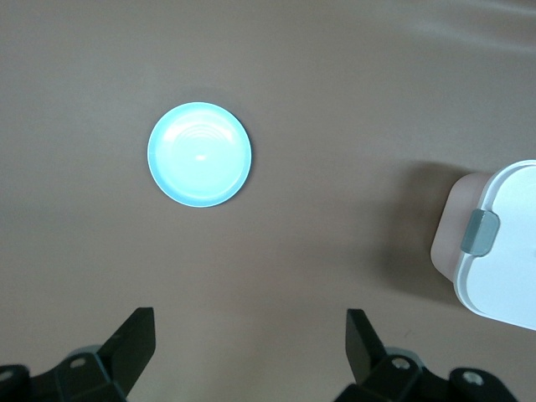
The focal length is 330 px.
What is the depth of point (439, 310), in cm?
63.5
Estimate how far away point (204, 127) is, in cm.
57.9
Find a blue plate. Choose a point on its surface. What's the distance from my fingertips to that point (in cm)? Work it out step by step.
Where the fingertips would meet: at (250, 327), depth ≈ 16.4 cm
Blue plate: at (199, 146), depth ≈ 58.3 cm
Forward = object depth - fingertip depth = 58.3 - 16.4 = 41.9 cm
Right of the fingertips ≈ -11.7 cm
Down from the fingertips ≈ -16.6 cm
Total distance = sqrt(forward^2 + right^2 + down^2) = sqrt(41.9^2 + (-11.7)^2 + (-16.6)^2) = 46.6 cm
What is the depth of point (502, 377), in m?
0.654
